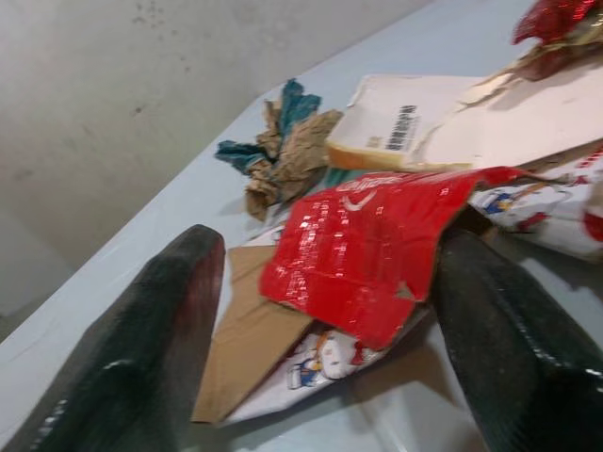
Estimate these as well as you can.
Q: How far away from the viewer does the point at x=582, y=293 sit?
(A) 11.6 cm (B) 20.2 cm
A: A
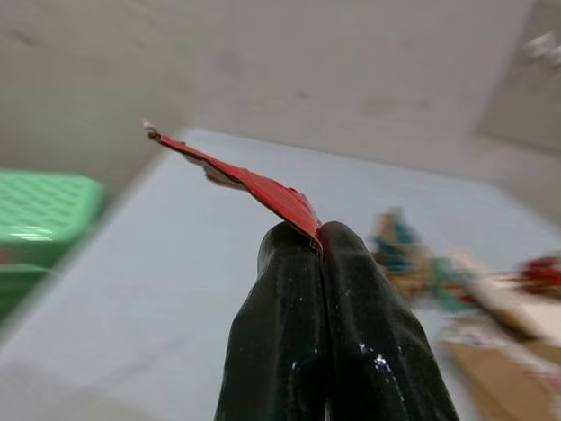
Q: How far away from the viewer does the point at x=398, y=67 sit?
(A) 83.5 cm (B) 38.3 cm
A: A
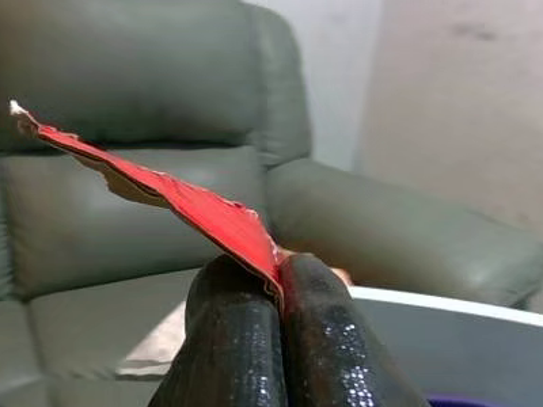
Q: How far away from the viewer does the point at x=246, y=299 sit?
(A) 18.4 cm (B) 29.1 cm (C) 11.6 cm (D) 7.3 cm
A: D
